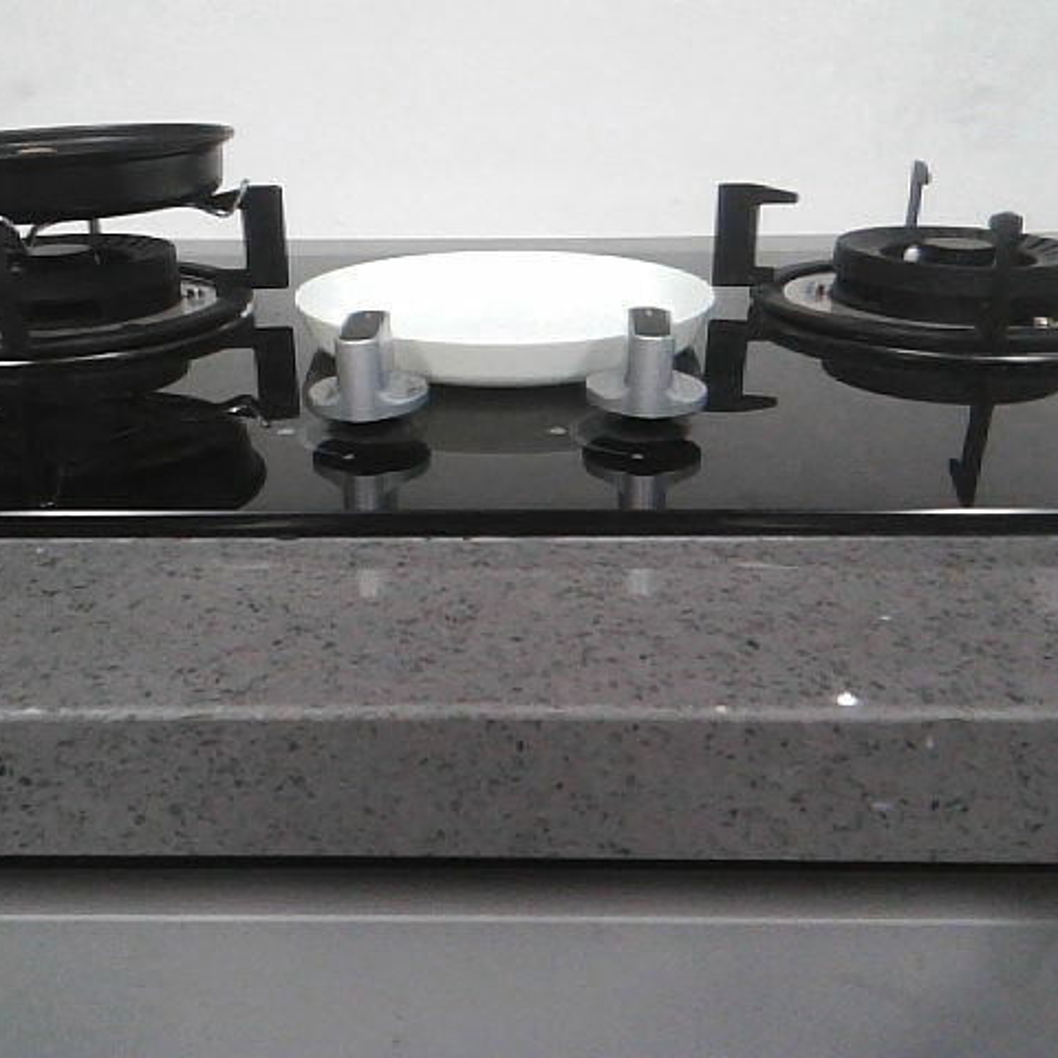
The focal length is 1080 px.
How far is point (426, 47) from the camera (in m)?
0.74
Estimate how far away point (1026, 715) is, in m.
0.23
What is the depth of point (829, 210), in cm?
77.6
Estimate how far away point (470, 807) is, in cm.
24.1
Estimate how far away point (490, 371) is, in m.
0.41
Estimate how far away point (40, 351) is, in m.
0.45
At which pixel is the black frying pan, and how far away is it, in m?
(157, 170), 0.461 m
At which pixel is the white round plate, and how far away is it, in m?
(501, 318), 0.271 m
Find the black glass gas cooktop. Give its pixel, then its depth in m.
(635, 446), 0.356 m
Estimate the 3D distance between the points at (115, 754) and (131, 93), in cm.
65.1
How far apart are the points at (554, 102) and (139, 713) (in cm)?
62.7
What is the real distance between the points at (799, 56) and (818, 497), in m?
0.32
